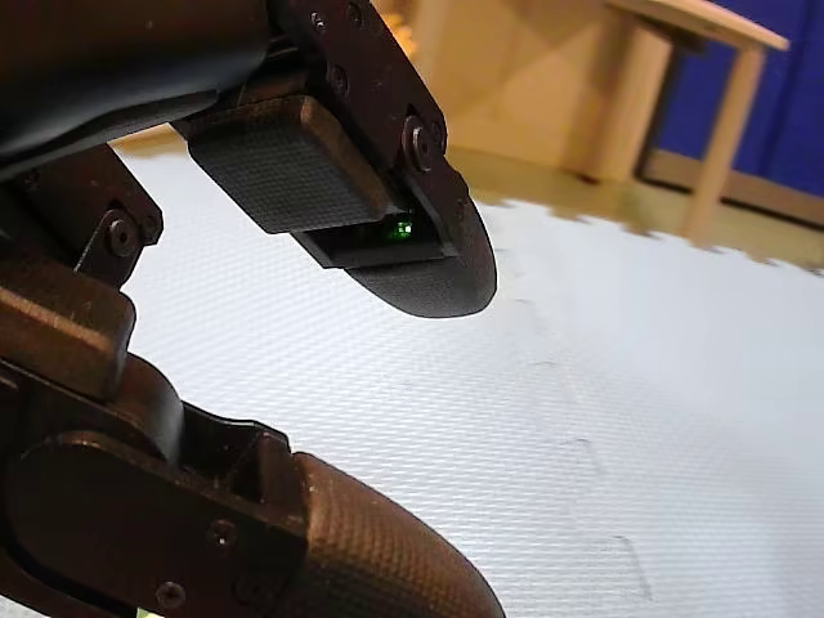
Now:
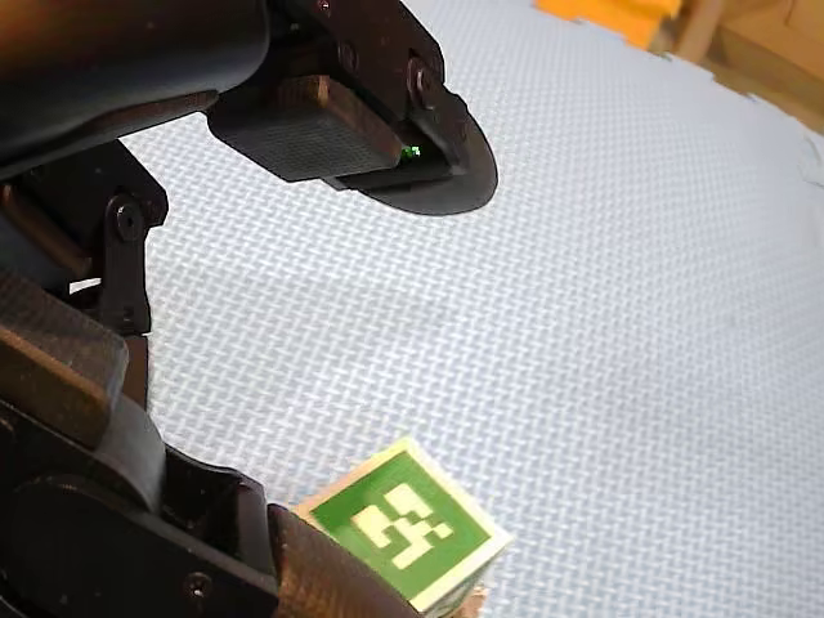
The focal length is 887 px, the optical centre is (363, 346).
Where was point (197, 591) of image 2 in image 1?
on the gripper
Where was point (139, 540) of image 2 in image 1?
on the gripper
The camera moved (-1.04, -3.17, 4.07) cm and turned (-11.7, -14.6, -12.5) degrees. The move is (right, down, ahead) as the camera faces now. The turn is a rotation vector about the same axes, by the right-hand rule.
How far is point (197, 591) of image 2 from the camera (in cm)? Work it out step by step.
Match in image 1: it moves with the camera, so can't triangulate
Depth ≈ 8.2 cm
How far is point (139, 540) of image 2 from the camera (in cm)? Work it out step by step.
Match in image 1: it moves with the camera, so can't triangulate
Depth ≈ 8.0 cm
